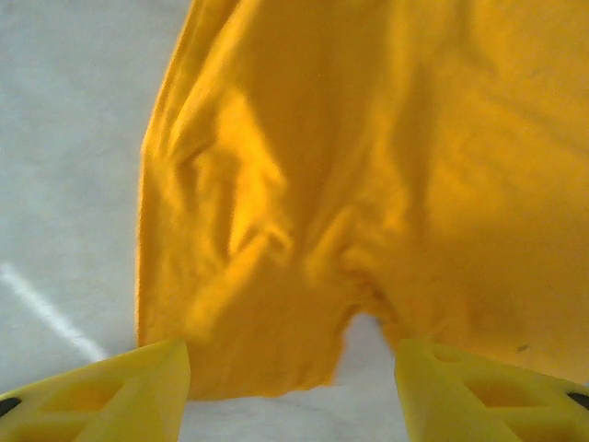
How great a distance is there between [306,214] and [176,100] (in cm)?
11.0

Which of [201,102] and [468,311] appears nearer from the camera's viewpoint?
[201,102]

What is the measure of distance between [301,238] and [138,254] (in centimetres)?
10.6

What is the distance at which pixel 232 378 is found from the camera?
0.259 metres

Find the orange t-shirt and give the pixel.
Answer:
[368,166]

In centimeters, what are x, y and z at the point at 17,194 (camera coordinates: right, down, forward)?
(-14.1, -1.4, 18.6)

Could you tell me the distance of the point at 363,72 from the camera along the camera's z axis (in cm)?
24.4

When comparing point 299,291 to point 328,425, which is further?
point 328,425

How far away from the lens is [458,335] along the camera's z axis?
0.341 meters

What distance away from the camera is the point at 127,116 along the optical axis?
19.6 centimetres

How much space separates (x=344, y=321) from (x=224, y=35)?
22.3 centimetres

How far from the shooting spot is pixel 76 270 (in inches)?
8.16

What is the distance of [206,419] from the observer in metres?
0.274

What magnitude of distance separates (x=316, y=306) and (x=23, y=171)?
0.203m

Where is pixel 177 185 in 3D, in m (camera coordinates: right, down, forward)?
(-0.067, -0.022, 0.215)

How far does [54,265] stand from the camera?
0.202 metres

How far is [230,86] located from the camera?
0.675 ft

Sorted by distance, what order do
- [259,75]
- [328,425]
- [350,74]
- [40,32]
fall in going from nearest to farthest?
[40,32] → [259,75] → [350,74] → [328,425]
